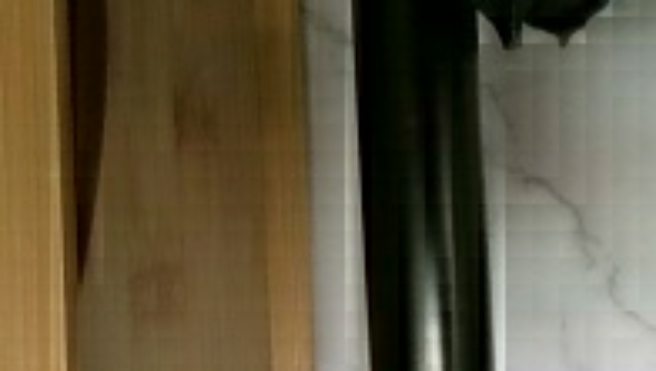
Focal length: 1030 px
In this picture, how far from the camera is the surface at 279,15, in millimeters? 227 millimeters.
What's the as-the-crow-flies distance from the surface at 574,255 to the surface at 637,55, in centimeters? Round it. Best guess: 4 centimeters.
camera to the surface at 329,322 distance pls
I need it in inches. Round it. Looks like 9 inches.
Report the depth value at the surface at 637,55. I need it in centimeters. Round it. It's about 21 centimeters away.
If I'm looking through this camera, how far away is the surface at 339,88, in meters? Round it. About 0.23 meters.
